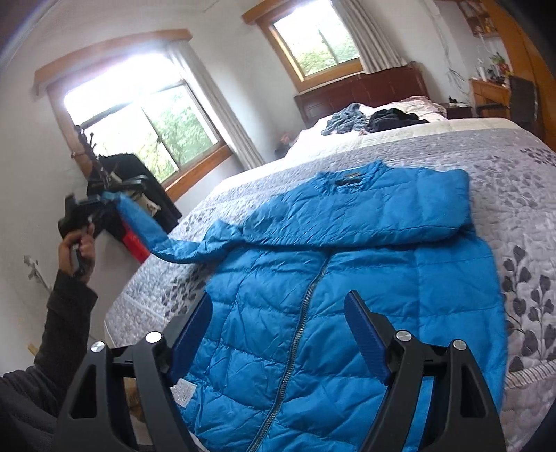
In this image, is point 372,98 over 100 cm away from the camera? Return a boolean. true
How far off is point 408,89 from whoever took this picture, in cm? Around 180.2 cm.
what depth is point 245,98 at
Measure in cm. About 246.5 cm from the camera.
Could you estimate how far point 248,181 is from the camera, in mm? Roughly 871 mm.
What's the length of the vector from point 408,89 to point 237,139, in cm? 223.2 cm
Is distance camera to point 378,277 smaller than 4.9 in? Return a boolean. false
